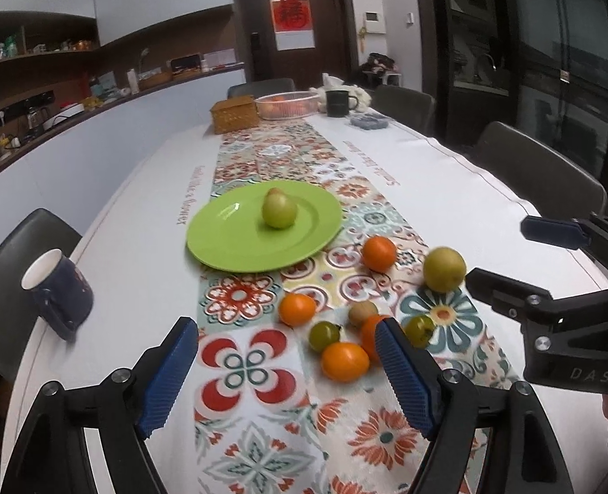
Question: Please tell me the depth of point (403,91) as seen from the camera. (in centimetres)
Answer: It's 81.0 cm away.

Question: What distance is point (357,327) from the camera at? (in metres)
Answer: About 0.238 m from the camera.

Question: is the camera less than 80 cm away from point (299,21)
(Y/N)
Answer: N

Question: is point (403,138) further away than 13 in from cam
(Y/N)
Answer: Y

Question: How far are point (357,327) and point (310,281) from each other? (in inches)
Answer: Roughly 3.2 in in a straight line.

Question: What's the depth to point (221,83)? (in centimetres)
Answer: The camera is 161.9 cm from point (221,83).

